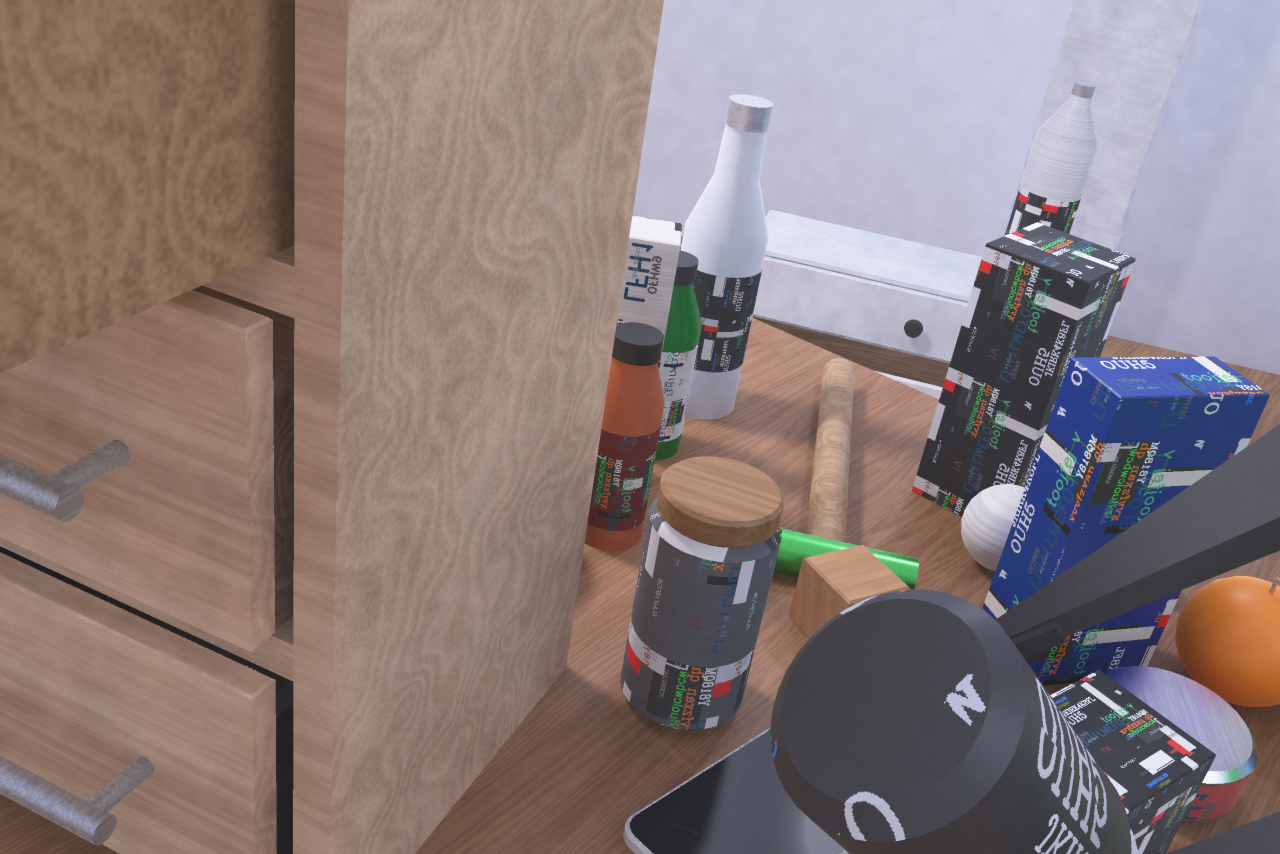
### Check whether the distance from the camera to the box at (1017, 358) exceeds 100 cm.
Nope.

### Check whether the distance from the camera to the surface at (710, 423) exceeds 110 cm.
Nope.

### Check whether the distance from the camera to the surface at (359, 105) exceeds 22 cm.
Yep.

